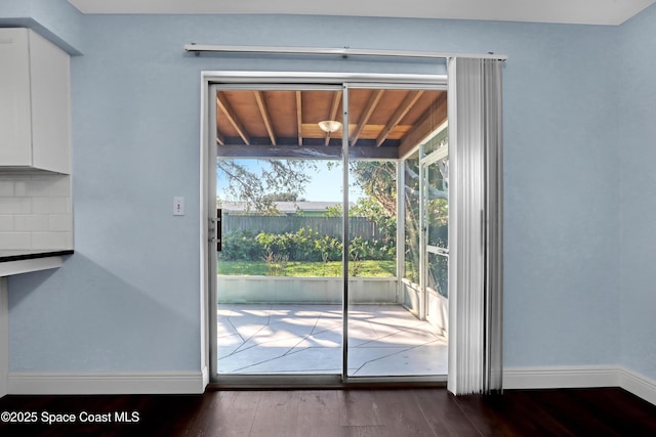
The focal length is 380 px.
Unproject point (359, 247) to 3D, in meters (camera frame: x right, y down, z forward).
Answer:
(0.22, 0.20, 2.72)

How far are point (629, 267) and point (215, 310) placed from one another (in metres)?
2.85

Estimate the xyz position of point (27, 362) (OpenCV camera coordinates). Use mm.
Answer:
(-1969, 946, 2500)

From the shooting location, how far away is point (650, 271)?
2.46 metres

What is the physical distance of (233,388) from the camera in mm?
2568

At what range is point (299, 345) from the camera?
2775 millimetres

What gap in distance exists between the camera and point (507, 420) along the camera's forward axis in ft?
7.22

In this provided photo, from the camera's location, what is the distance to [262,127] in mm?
2715

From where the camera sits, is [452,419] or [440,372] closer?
[452,419]

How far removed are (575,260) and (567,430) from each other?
43.3 inches

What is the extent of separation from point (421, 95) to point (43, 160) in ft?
8.15

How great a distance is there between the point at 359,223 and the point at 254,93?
1.18 meters

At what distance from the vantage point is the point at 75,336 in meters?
2.52

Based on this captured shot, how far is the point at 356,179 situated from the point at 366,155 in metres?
0.19

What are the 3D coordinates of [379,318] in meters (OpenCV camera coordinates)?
(0.37, 0.72, 2.73)

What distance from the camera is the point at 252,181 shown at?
8.98 feet

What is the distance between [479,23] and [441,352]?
2319 mm

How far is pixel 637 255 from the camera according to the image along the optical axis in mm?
2539

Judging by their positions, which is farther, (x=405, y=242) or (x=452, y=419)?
(x=405, y=242)

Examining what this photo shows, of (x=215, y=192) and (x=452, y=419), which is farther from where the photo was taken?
(x=215, y=192)

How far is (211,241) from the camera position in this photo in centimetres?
269
